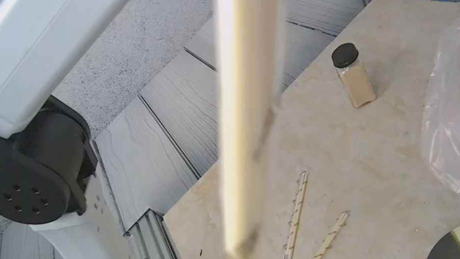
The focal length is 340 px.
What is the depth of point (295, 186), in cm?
58.0
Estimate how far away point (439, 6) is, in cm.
65.0
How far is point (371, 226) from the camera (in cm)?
46.7
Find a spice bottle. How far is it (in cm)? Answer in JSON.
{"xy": [352, 73], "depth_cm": 56.5}
